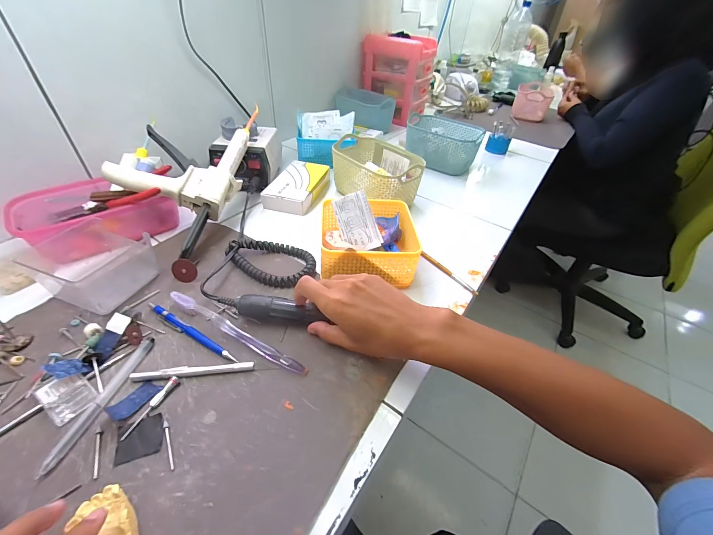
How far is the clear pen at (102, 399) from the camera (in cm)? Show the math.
Opposite edges: (152, 338), (36, 479)
Real span parallel to the image plane ≈ 17.0 cm
Apparent span = √((152 - 36)² + (479 - 338)²) = 183 px
Focal length ≈ 300 px
Depth = focal length · real span / apparent span = 300 · 17.0 / 183 = 27.9 cm
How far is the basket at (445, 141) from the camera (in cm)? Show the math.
Opposite edges: (406, 132), (477, 153)
Real span parallel to the image plane ≈ 17.6 cm
Apparent span = √((477 - 406)² + (153 - 132)²) = 74 px
Depth = focal length · real span / apparent span = 300 · 17.6 / 74 = 71.4 cm
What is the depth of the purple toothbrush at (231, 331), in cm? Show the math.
Opposite edges: (170, 293), (305, 373)
Real span parallel to the image plane ≈ 17.5 cm
Apparent span = √((305 - 170)² + (373 - 293)²) = 157 px
Depth = focal length · real span / apparent span = 300 · 17.5 / 157 = 33.4 cm
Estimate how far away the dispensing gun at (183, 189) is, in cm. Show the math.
Opposite edges: (101, 169), (259, 111)
Real span parallel to the image plane ≈ 25.4 cm
Apparent span = √((259 - 101)² + (169 - 111)²) = 168 px
Depth = focal length · real span / apparent span = 300 · 25.4 / 168 = 45.4 cm
